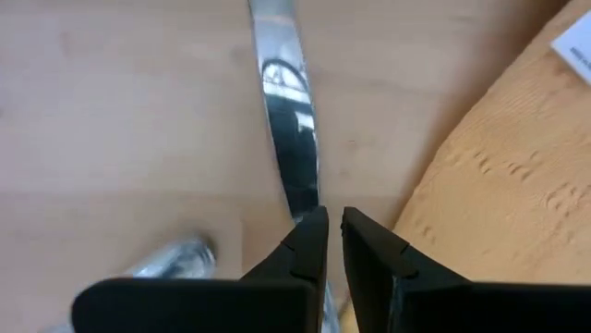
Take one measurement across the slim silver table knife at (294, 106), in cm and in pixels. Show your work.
Real size ≈ 1.9 cm
Edges: (267, 112), (312, 103)
Size in pixels = √((312 - 267)² + (112 - 103)²) = 46 px
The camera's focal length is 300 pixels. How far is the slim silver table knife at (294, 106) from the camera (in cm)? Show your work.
Distance = focal length × real size / size in pixels = 300 × 1.9 / 46 = 12.4 cm
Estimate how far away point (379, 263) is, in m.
0.07
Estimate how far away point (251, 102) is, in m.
0.12
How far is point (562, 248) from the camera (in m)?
0.14
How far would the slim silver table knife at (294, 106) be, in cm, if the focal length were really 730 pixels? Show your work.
Distance = focal length × real size / size in pixels = 730 × 1.9 / 46 = 30.2 cm
